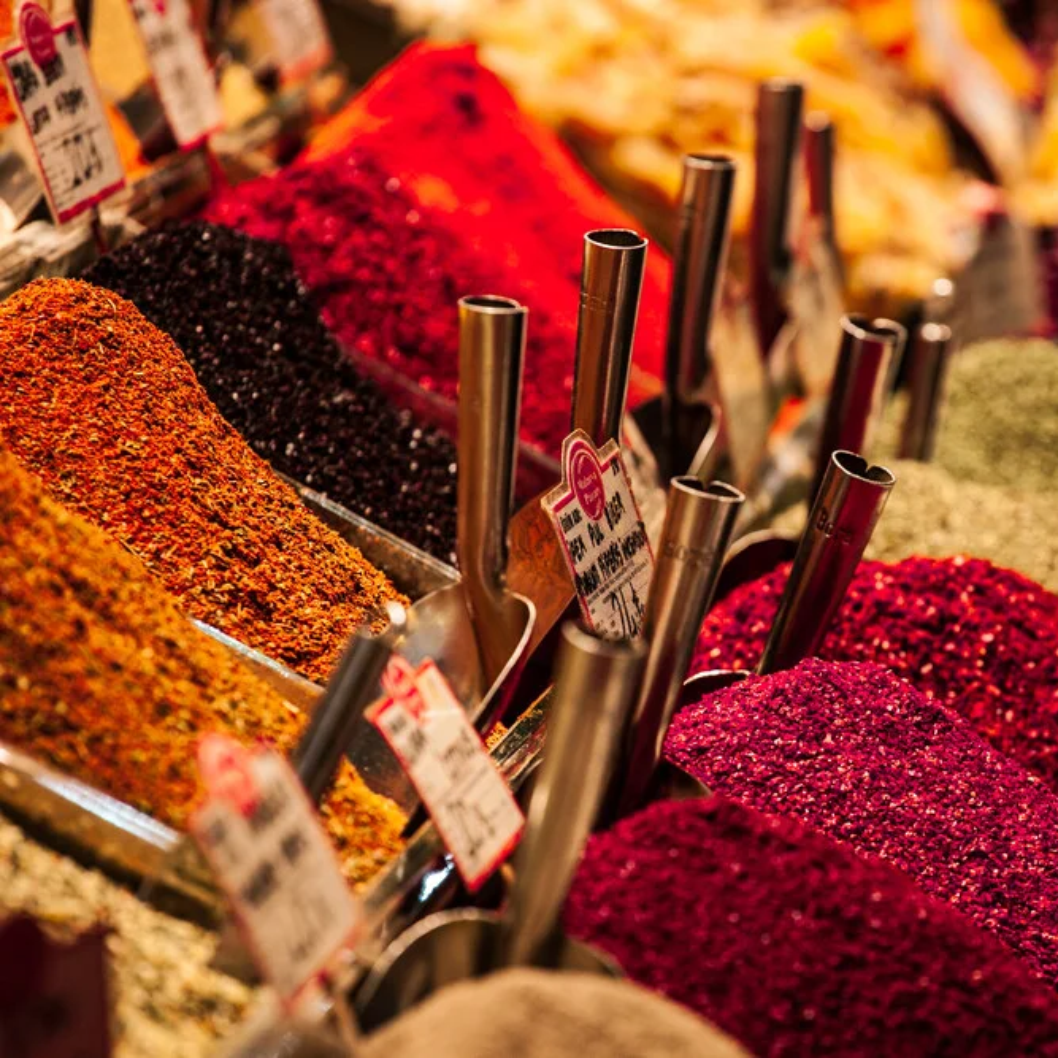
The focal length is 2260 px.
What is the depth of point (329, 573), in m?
0.932
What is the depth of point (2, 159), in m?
1.068
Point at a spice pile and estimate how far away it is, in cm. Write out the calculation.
Location: (287, 376)
Edges: (141, 237), (456, 541)
Apparent size = sqrt((456 - 141)^2 + (541 - 237)^2) = 438 px
True size: about 20.0 cm
Distance = focal length * true size / apparent size = 2260 * 20.0 / 438 = 103.2 cm
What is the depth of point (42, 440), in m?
0.894
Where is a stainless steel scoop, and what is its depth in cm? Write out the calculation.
Location: (538, 849)
Edges: (370, 1030), (640, 643)
Apparent size = sqrt((640 - 370)^2 + (1030 - 643)^2) = 472 px
True size: about 15.6 cm
Distance = focal length * true size / apparent size = 2260 * 15.6 / 472 = 74.7 cm
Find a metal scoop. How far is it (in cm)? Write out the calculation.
Location: (483, 509)
Edges: (411, 809), (511, 300)
Apparent size = sqrt((511 - 411)^2 + (809 - 300)^2) = 519 px
True size: about 20.2 cm
Distance = focal length * true size / apparent size = 2260 * 20.2 / 519 = 88.0 cm
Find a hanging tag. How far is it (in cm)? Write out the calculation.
Location: (272, 865)
Edges: (221, 735), (316, 979)
Apparent size = sqrt((316 - 221)^2 + (979 - 735)^2) = 262 px
True size: about 8.2 cm
Distance = focal length * true size / apparent size = 2260 * 8.2 / 262 = 70.7 cm
